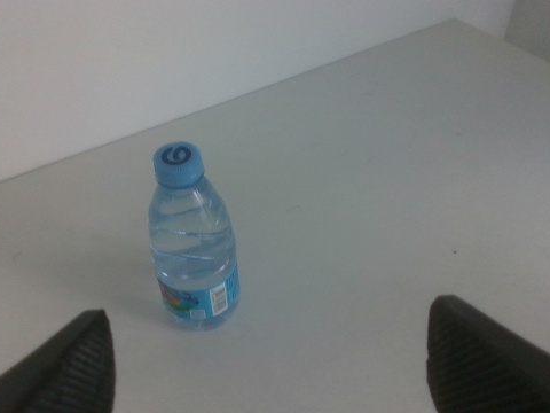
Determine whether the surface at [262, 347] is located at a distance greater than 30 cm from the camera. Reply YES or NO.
YES.
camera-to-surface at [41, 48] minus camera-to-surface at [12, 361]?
9.4 cm.
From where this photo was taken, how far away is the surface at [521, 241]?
48.6 cm.
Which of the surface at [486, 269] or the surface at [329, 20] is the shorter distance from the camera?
The surface at [486, 269].
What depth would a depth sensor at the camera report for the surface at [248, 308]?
44.0 cm.
